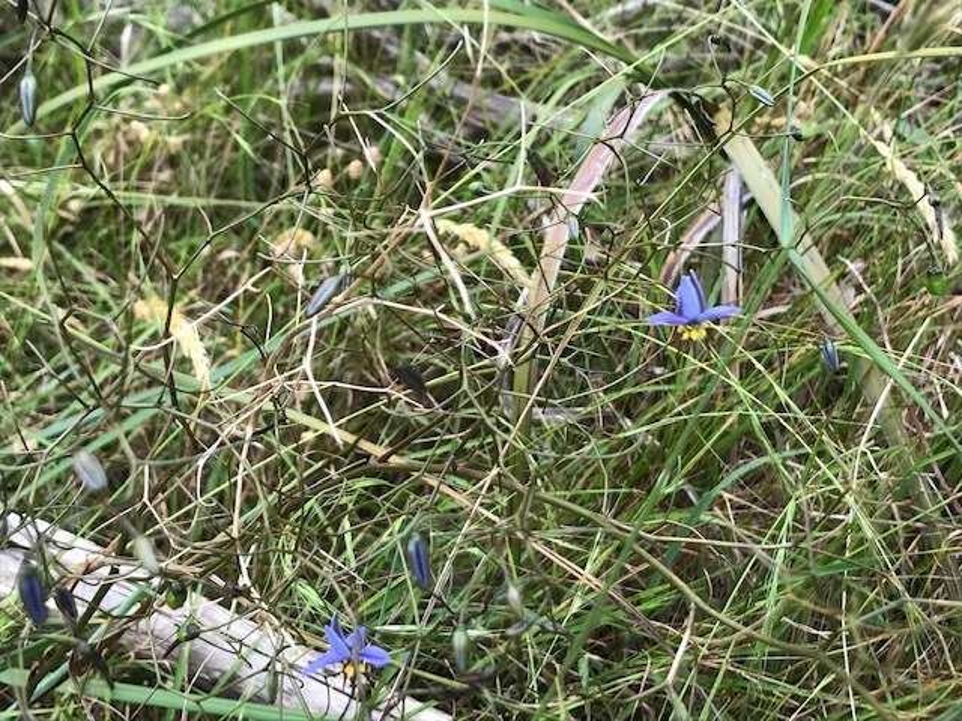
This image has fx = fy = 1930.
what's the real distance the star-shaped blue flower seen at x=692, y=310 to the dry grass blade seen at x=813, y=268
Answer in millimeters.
70mm
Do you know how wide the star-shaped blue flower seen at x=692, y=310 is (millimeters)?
18mm
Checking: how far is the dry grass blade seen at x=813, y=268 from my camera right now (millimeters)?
440mm
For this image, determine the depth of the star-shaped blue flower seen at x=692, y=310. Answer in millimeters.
380mm
